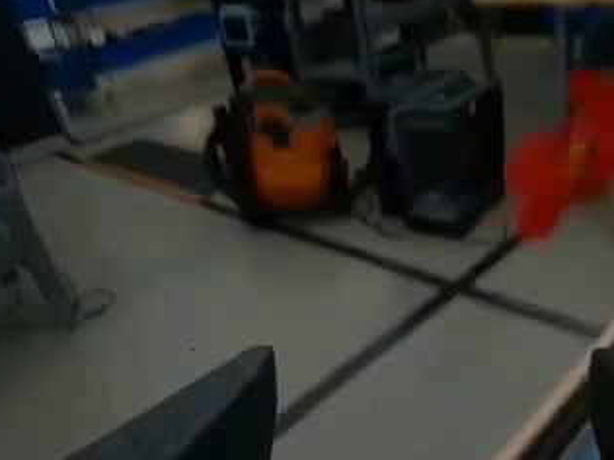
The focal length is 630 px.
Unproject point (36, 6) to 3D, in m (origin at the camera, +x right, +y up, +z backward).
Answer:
(-1.981, 1.645, -5.053)

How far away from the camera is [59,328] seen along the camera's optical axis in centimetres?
251.9

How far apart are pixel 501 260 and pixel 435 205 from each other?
0.43m

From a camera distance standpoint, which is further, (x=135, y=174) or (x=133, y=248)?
(x=135, y=174)

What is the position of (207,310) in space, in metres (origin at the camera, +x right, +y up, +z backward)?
(-0.366, -0.307, -2.429)

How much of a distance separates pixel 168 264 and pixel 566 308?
1693 mm

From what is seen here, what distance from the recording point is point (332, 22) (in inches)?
149.54

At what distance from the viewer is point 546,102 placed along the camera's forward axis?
3.71 meters

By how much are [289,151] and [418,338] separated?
1216 millimetres

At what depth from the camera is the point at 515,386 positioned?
1.71 m

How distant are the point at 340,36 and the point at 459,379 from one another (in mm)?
2602

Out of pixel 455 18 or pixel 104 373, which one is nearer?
pixel 104 373

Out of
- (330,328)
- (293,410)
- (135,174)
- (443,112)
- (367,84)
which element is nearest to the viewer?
(293,410)

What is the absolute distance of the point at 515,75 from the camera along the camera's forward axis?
169.97 inches

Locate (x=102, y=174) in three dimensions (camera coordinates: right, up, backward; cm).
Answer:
(-125.4, 33.8, -414.1)

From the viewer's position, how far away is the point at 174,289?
2622mm

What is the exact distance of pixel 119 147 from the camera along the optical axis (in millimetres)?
4541

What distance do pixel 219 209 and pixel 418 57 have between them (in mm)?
1615

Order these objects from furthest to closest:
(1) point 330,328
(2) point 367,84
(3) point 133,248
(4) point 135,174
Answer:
(4) point 135,174, (2) point 367,84, (3) point 133,248, (1) point 330,328

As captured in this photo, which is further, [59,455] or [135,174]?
[135,174]

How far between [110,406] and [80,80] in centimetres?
390.0

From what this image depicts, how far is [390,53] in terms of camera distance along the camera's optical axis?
3840 mm

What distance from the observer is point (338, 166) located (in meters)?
2.99
